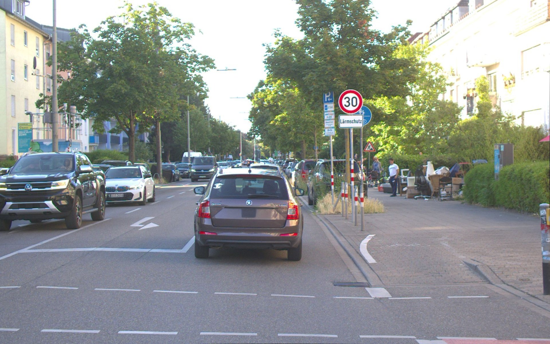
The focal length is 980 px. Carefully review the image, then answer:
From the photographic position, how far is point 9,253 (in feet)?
54.4

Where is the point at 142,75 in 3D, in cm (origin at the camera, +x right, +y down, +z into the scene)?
(-717, -505, 5391)

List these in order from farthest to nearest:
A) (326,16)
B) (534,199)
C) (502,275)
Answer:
(326,16) > (534,199) > (502,275)

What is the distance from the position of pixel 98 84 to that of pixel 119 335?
46.3 meters

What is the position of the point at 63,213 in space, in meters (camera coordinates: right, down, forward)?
(-4.75, 1.01, 22.25)

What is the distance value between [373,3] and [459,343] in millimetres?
20453

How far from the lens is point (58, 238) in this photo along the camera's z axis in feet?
64.0

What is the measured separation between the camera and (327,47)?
91.1 ft

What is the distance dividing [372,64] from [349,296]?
58.4 feet

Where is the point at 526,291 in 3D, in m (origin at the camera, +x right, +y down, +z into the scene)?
(3.20, 1.54, 12.39)

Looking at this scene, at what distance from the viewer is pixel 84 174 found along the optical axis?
22983 millimetres

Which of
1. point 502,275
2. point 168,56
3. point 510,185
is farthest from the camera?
point 168,56

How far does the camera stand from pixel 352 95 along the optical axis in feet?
94.1

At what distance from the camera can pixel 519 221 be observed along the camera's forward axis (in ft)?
75.4

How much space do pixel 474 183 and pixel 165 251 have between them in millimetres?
16779

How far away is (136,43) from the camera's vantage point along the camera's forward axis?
177 feet

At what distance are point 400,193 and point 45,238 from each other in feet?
73.4

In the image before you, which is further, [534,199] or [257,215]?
[534,199]

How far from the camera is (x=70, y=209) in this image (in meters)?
22.1

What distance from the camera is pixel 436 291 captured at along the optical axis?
41.6 ft

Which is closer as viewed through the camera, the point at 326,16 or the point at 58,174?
the point at 58,174

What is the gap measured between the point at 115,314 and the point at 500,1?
5156 centimetres

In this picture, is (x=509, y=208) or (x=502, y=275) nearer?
(x=502, y=275)
